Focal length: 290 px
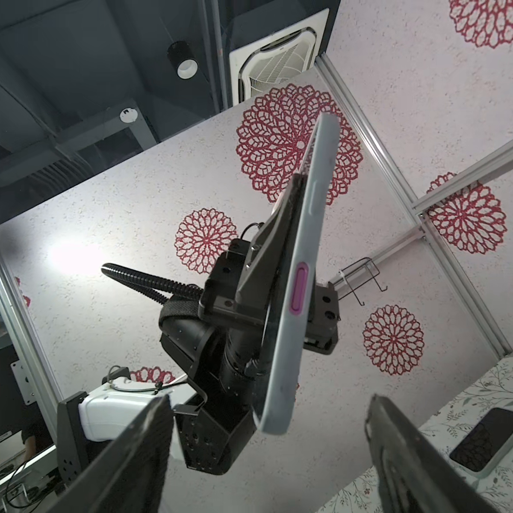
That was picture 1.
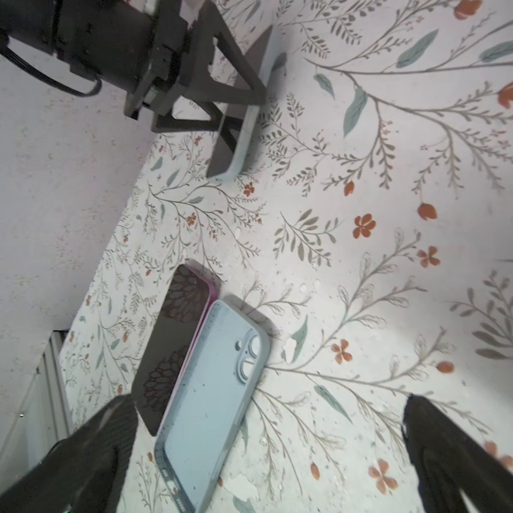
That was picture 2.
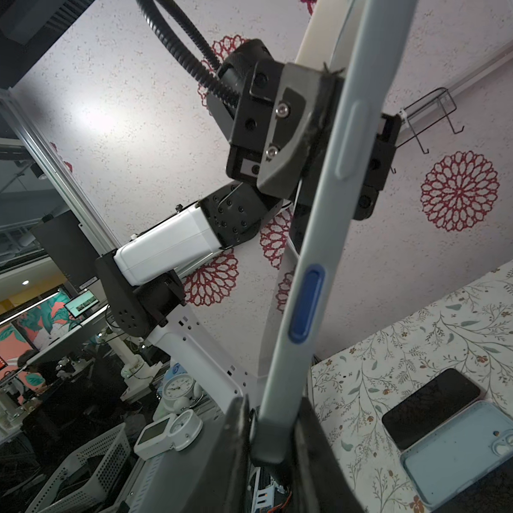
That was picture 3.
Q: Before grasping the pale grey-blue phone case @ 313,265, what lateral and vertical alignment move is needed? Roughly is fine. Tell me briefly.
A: 0 in right and 2 in up in the tool frame.
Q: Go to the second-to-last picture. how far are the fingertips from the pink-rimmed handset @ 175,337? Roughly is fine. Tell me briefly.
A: Roughly 8 in.
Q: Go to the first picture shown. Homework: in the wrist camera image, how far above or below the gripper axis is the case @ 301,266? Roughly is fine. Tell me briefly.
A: Looks like 1 in up.
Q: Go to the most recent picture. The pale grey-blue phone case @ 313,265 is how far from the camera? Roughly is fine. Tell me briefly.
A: 3 in, roughly.
